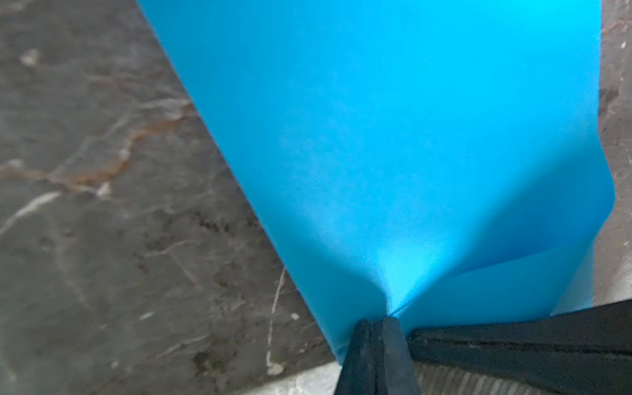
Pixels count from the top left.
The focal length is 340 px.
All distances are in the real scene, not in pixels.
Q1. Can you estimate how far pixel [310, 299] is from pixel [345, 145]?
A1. about 3.7 centimetres

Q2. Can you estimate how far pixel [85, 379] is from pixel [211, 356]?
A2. about 2.3 centimetres

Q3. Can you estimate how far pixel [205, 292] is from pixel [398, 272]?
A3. about 4.7 centimetres

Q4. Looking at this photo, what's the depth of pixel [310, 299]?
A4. about 9.0 centimetres

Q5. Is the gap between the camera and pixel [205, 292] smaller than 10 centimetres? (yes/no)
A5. yes

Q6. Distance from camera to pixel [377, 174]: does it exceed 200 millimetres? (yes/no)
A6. no

